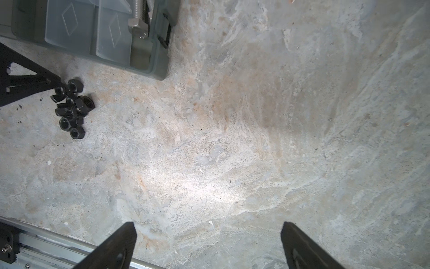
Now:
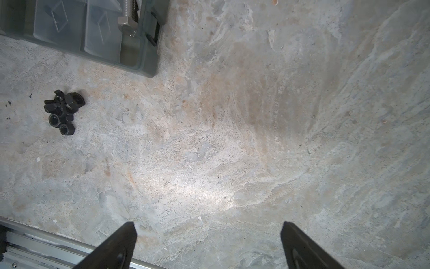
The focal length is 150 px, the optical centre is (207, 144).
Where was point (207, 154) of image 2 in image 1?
[218, 158]
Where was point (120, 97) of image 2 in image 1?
[130, 100]
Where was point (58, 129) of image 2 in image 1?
[68, 132]
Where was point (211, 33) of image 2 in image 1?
[224, 33]
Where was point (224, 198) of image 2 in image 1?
[236, 203]
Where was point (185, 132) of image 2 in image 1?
[197, 136]
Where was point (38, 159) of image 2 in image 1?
[49, 162]
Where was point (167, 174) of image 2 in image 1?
[178, 178]
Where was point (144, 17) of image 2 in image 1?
[156, 19]
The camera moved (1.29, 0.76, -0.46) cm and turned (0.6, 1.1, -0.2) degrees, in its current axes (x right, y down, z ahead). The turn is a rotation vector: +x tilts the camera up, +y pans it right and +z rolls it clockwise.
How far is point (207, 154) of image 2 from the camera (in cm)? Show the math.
Same point in image 1: (218, 158)
Lens distortion: small
Without the rotation = (218, 158) rotated by (-0.6, -1.1, 0.2) degrees = (215, 160)
Parallax in x = 215 − 207 = 8 px, too small to triangulate
Depth by eye ≈ 22.9 cm
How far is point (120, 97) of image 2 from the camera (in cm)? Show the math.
Same point in image 1: (130, 100)
Lens distortion: small
Without the rotation = (130, 100) rotated by (-0.6, -1.1, 0.2) degrees = (127, 101)
Parallax in x = 127 − 120 = 7 px, too small to triangulate
Depth by eye ≈ 23.8 cm
